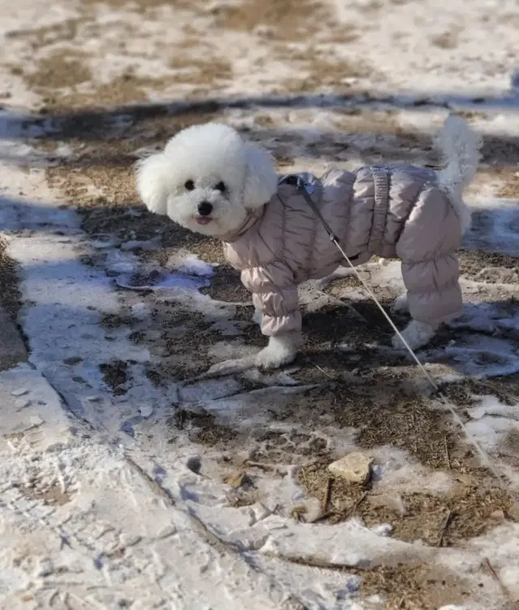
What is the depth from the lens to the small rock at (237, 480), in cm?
287.3
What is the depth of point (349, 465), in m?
2.906
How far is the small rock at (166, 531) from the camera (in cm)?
262.5
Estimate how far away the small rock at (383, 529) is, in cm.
267.0
